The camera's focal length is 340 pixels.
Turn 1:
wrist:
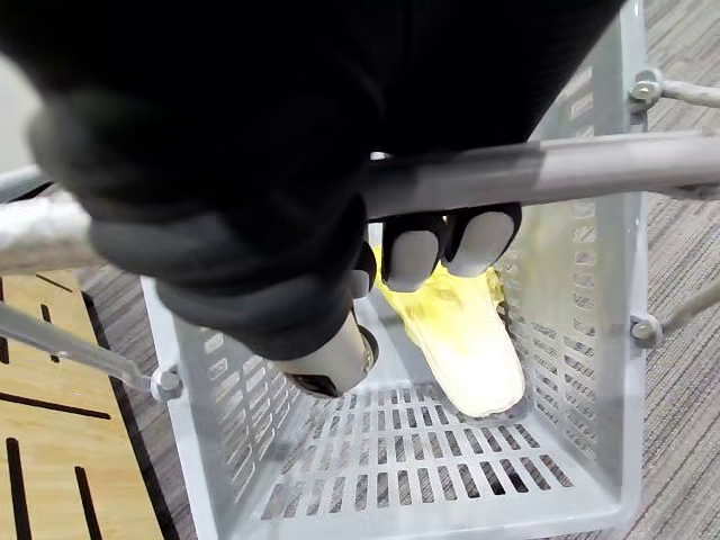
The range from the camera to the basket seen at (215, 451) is 19.8 cm.
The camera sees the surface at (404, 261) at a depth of 10.3 cm.
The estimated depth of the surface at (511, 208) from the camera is 8.7 cm.
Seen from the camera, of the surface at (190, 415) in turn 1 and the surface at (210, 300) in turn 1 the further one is the surface at (190, 415) in turn 1.
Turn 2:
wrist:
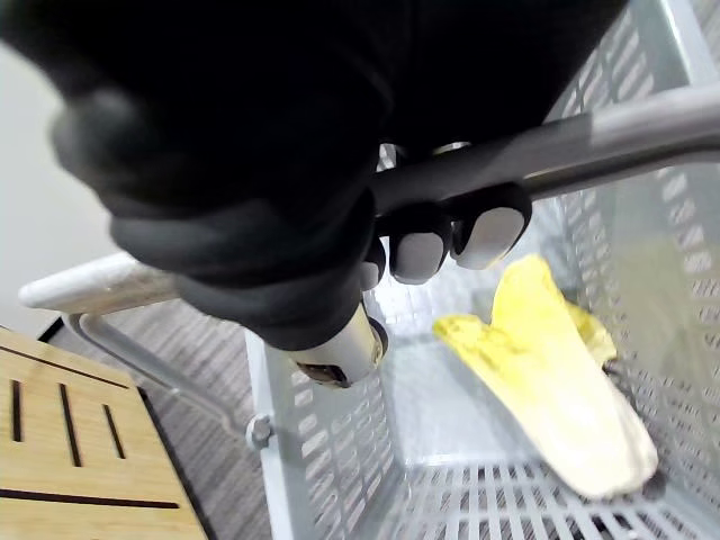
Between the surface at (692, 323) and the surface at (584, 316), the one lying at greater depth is the surface at (584, 316).
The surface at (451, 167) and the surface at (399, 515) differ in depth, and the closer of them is the surface at (451, 167).
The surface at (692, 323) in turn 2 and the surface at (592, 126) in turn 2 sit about 14.7 cm from each other.
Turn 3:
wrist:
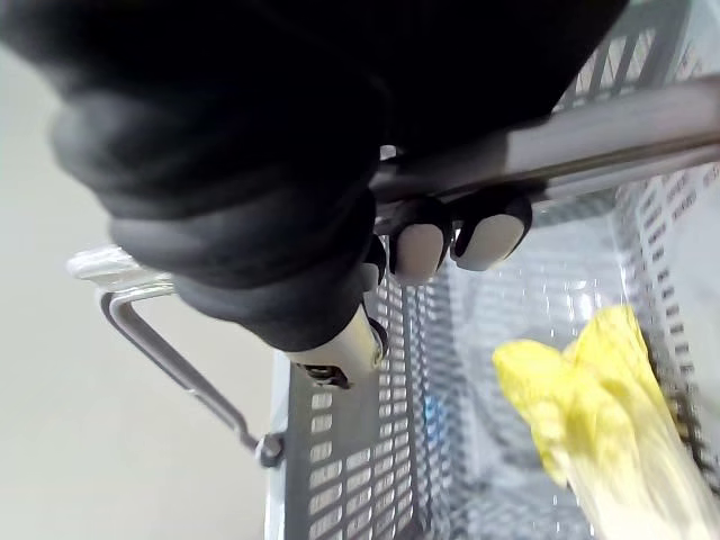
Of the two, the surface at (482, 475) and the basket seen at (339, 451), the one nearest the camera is the basket seen at (339, 451).
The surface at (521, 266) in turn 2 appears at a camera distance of 29.8 cm.
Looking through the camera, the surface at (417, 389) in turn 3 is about 35.5 cm away.
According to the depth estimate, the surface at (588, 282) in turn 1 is 20.5 cm from the camera.
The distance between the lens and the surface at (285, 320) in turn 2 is 6.8 cm.
